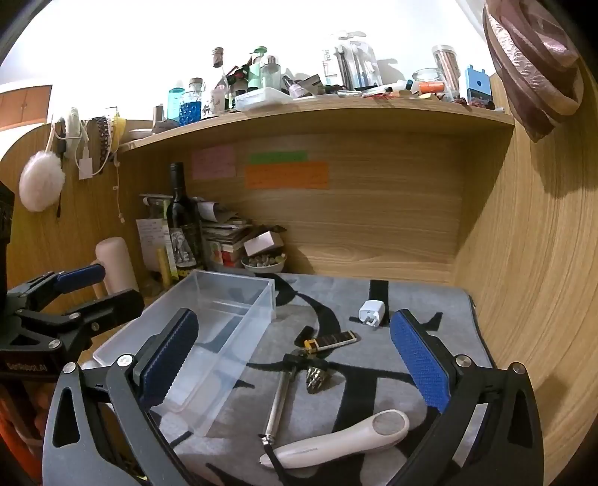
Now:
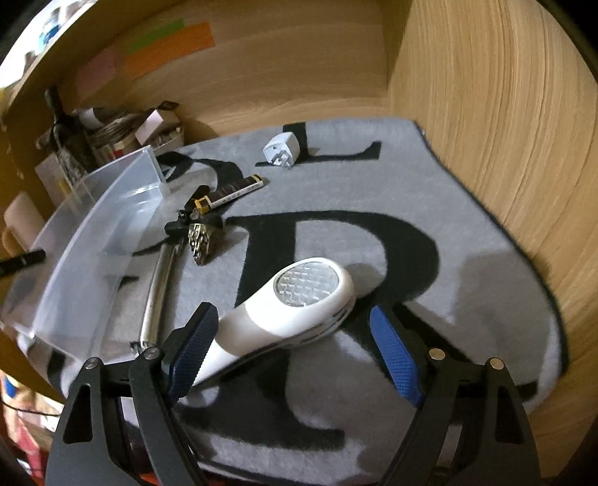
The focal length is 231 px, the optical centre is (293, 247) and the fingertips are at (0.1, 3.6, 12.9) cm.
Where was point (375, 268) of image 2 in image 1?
[419, 414]
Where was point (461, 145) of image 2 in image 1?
[496, 327]
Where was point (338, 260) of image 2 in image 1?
[402, 409]
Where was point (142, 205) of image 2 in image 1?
[253, 322]
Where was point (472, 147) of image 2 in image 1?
[503, 331]
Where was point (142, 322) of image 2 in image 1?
[265, 421]
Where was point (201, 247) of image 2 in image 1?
[316, 384]
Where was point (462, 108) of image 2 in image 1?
[504, 300]
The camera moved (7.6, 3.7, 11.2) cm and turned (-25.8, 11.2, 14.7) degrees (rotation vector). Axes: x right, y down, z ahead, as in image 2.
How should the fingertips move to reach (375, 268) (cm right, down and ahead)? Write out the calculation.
Same point in image 1: (419, 414)
Lens distortion: too large to triangulate
Depth by eye ≈ 15.8 cm
Right of the camera ≈ 5.9 cm
Down from the camera ≈ 1.5 cm
Offset = (right, down, depth) - fingertips = (5.9, 1.5, 15.8) - (0.1, 3.6, 12.9) = (5.8, -2.1, 2.9) cm
Would closing now pinch that exact spot? no
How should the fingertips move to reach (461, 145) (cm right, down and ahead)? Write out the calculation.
Same point in image 1: (496, 327)
Lens distortion: too large to triangulate
Depth by eye ≈ 18.8 cm
Right of the camera ≈ 18.8 cm
Down from the camera ≈ -11.4 cm
Offset = (right, down, depth) - fingertips = (18.8, -11.4, 18.8) - (0.1, 3.6, 12.9) = (18.7, -15.0, 5.9) cm
Would closing now pinch that exact spot? no
